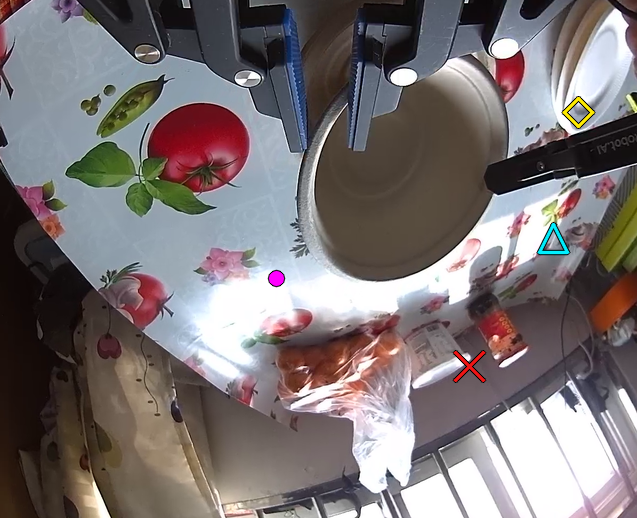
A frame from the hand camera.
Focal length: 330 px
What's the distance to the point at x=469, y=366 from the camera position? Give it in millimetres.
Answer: The depth is 699 millimetres.
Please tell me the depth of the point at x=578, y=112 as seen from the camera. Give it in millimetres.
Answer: Around 256 millimetres.
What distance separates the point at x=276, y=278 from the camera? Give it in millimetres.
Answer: Approximately 323 millimetres.
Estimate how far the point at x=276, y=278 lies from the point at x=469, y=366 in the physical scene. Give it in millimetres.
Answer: Around 600 millimetres.
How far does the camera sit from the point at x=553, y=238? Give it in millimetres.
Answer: That's 502 millimetres.
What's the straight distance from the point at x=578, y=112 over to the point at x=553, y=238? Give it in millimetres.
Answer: It comes to 315 millimetres.
